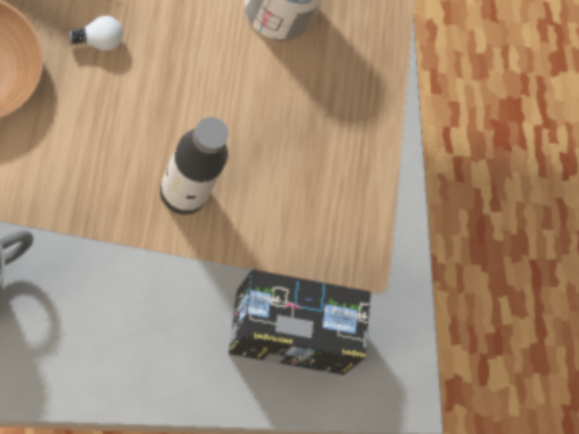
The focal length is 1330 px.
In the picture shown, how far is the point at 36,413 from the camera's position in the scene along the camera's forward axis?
120.7 centimetres

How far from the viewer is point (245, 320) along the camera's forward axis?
1210 millimetres

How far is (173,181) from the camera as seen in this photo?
4.090 feet

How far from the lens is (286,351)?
1235 mm

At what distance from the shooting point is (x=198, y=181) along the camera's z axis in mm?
1220

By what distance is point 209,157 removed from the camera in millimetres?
1188

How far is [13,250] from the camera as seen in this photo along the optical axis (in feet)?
4.006

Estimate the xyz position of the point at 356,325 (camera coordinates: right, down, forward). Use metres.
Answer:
(0.061, 0.099, 1.232)

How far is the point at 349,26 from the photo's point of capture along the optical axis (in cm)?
141.9

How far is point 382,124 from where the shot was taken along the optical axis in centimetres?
139.0
